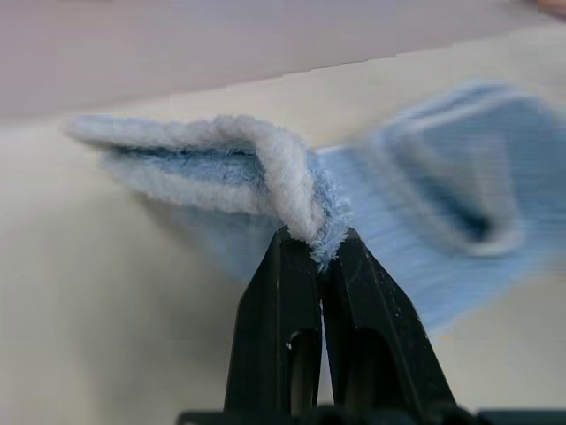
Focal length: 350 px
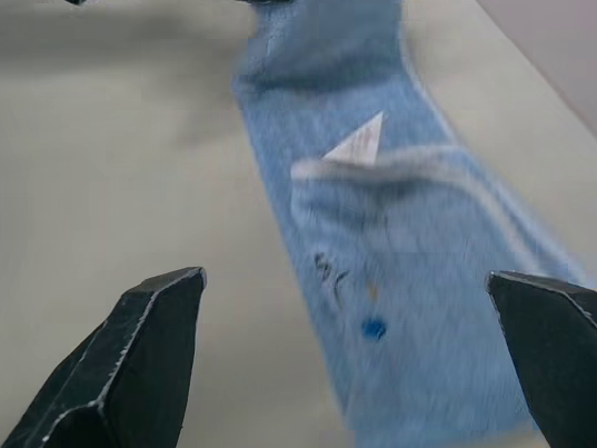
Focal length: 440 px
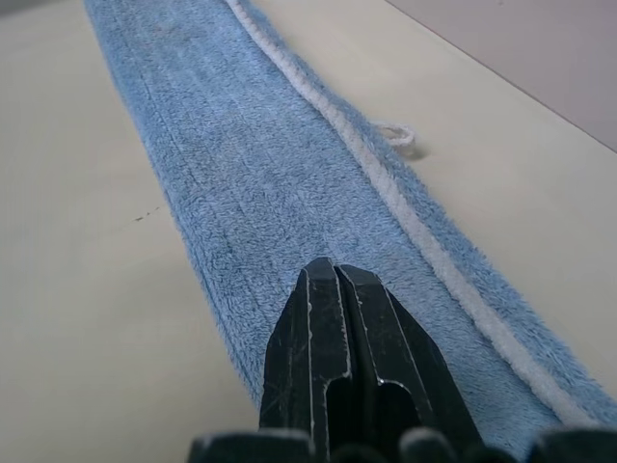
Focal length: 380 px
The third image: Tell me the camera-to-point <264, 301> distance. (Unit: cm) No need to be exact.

The camera is 12 cm from point <264, 301>.

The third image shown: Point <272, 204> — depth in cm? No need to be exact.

Its depth is about 14 cm.

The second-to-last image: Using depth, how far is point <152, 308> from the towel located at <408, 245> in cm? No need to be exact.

17 cm

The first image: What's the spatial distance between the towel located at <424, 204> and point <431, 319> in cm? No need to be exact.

approx 7 cm

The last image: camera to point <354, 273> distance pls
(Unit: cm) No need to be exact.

Its depth is about 8 cm.

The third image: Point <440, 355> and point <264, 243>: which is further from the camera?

Farther: point <264, 243>

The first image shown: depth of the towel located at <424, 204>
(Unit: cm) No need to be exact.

20 cm, roughly.

